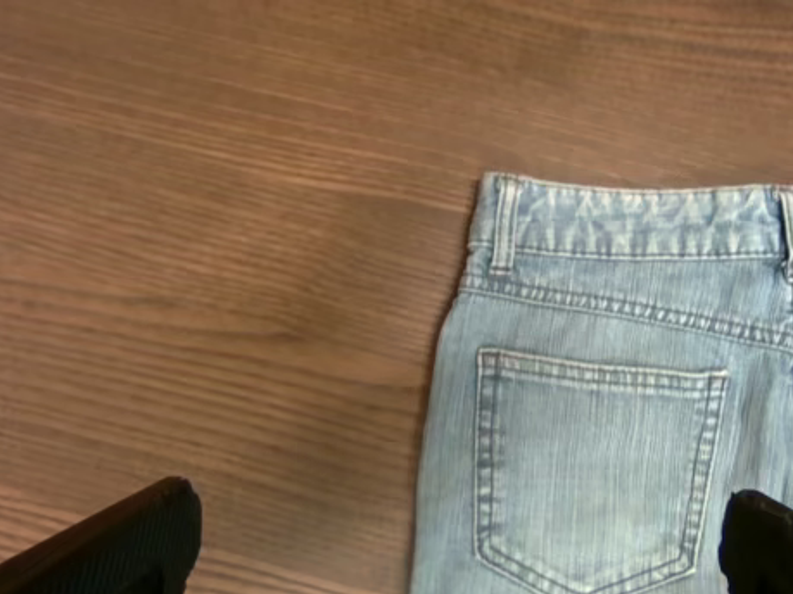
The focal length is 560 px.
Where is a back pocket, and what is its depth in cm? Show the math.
Position in the image: (595, 442)
Opposite edges: (475, 473), (706, 497)
Apparent span = sqrt((706 - 475)^2 + (497 - 473)^2) = 232 px
Real span: about 12.7 cm
Depth = focal length * real span / apparent span = 560 * 12.7 / 232 = 30.7 cm
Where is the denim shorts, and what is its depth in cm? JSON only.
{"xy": [714, 342], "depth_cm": 31.1}
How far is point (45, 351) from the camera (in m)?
0.300
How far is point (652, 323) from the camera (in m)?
0.311
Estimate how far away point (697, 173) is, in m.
0.317
